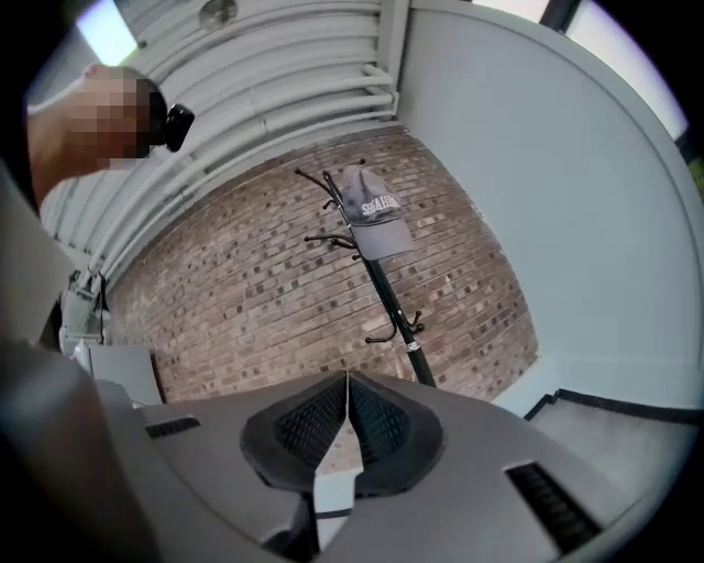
Prompt: Depth to the cap, please.
Options: 0.202 metres | 0.116 metres | 0.350 metres | 0.606 metres
Response: 0.350 metres

Prompt: Quick check: width of the cap?
Options: 0.121 metres | 0.064 metres
Response: 0.121 metres

